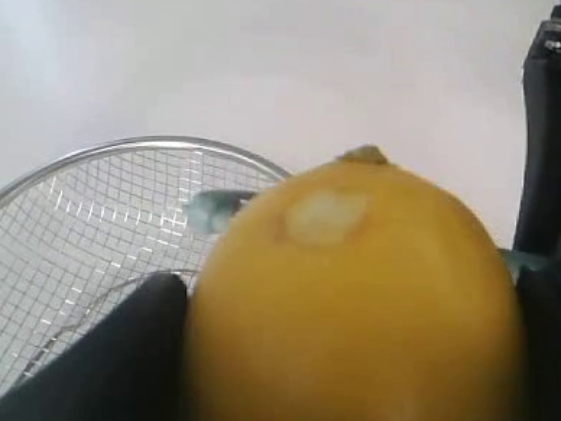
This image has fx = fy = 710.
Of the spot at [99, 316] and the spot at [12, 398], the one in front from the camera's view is the spot at [12, 398].
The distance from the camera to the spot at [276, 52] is 48.8 cm.
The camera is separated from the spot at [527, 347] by 10.8 cm.
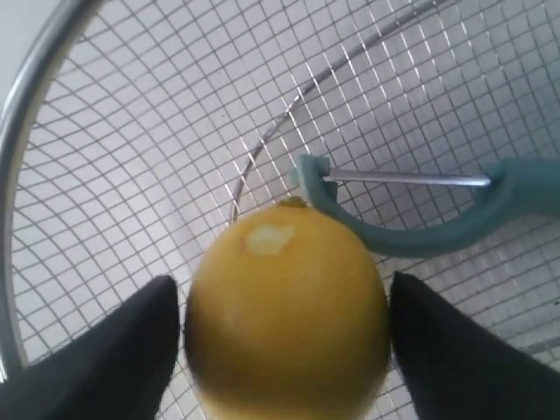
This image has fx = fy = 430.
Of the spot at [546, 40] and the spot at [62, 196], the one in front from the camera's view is the spot at [546, 40].
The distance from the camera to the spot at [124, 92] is 17.0 cm.
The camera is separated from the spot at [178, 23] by 16.0 cm.
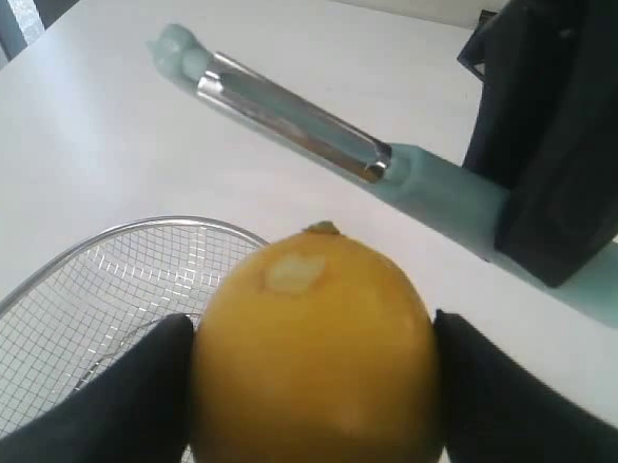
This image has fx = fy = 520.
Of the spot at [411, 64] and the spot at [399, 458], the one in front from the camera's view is the spot at [399, 458].
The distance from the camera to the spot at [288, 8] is 66.7 cm.
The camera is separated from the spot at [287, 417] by 8.7 cm.
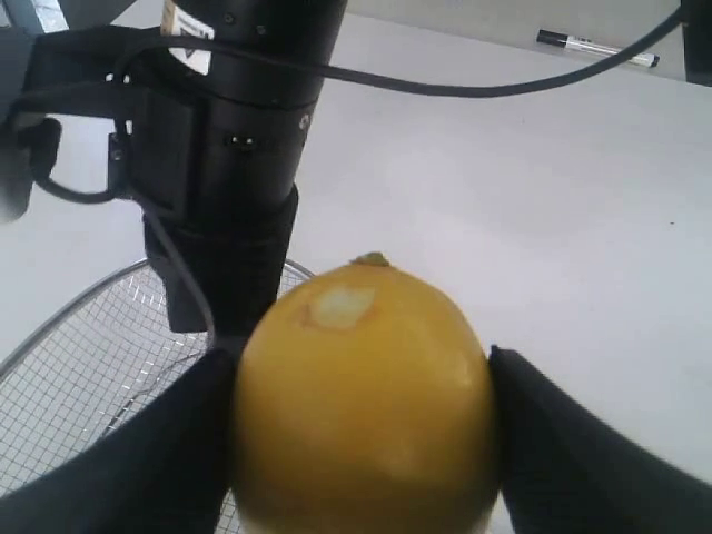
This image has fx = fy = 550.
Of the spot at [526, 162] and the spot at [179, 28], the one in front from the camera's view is the spot at [179, 28].
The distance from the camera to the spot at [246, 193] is 21.4 cm.
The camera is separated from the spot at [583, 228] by 46.3 cm.
